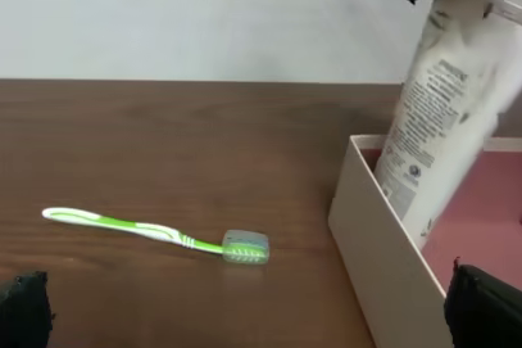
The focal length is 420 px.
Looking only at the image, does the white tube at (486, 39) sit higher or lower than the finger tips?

Higher.

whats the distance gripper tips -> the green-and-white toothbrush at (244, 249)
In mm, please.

Approx. 229 mm.

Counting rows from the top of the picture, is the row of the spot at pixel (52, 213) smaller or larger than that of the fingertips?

Smaller.

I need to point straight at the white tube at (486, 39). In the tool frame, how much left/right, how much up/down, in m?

0.131 m to the right, then 0.025 m up.

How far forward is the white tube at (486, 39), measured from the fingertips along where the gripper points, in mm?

Approx. 150 mm.

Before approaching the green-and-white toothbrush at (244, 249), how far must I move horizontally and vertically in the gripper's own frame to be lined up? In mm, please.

4 mm to the right, then 142 mm down.

